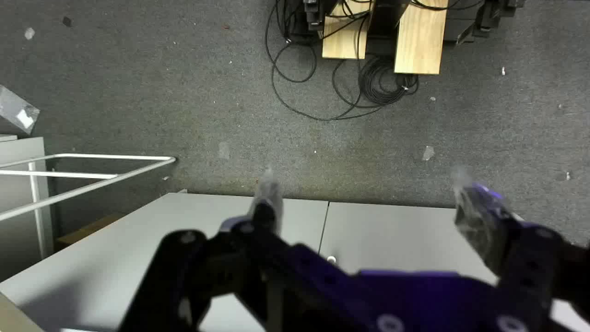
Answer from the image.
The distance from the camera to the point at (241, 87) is 1.35 m.
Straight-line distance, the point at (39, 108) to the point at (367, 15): 1.44 m.
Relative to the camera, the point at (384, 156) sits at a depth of 1.31 m.
